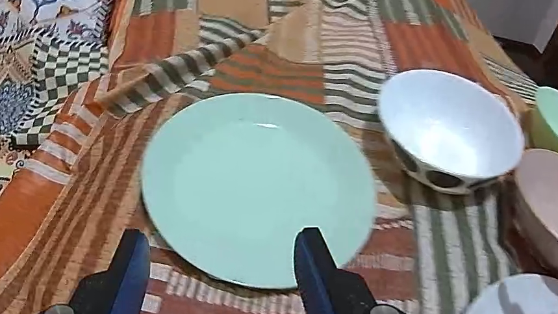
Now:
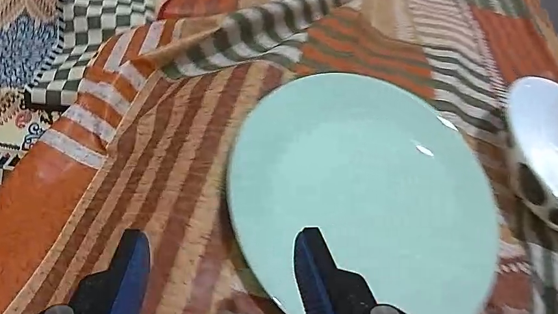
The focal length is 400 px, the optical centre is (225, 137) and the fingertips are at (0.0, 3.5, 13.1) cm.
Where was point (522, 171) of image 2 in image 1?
[395, 146]
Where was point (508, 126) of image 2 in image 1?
[378, 114]
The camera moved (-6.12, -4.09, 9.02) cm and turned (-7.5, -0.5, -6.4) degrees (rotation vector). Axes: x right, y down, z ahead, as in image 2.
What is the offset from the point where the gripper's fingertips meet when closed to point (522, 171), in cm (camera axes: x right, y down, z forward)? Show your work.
In image 1: (395, 146)
Lens distortion: too large to triangulate
Depth ≈ 21.7 cm
Right of the camera ≈ 20.3 cm
Down from the camera ≈ 2.3 cm
Offset = (right, down, depth) − fingertips = (20.3, 2.3, 21.7) − (0.0, 3.5, 13.1) = (20.3, -1.2, 8.6) cm
Between the fingers? no
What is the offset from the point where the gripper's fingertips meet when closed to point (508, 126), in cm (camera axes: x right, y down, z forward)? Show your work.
In image 1: (378, 114)
Lens distortion: too large to triangulate
Depth ≈ 23.3 cm
Right of the camera ≈ 20.2 cm
Down from the camera ≈ -0.8 cm
Offset = (right, down, depth) − fingertips = (20.2, -0.8, 23.3) − (0.0, 3.5, 13.1) = (20.2, -4.3, 10.2) cm
Between the fingers? no
